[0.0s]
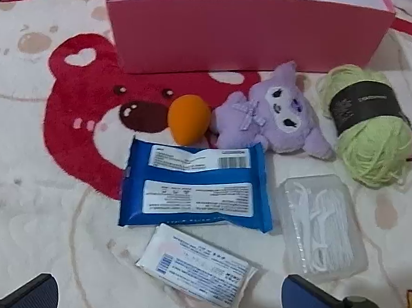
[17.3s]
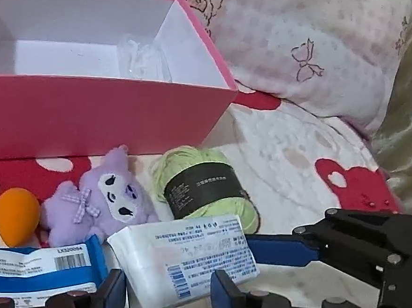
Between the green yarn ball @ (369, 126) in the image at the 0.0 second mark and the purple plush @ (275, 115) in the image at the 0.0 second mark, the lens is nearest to the green yarn ball.
